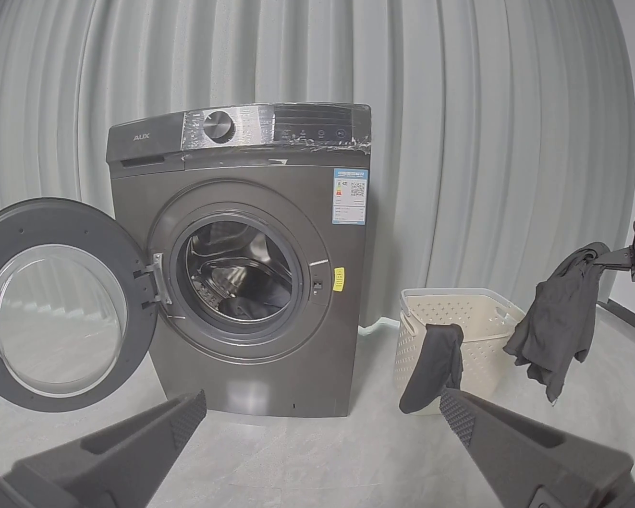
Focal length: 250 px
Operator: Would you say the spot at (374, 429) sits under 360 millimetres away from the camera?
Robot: no
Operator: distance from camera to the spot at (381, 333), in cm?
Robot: approx. 116.4 centimetres
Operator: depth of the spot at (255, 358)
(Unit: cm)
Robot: approx. 61.4 centimetres
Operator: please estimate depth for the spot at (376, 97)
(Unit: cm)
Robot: approx. 91.6 centimetres
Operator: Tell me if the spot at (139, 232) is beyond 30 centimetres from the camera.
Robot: yes
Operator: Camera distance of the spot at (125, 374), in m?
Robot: approx. 0.471 metres
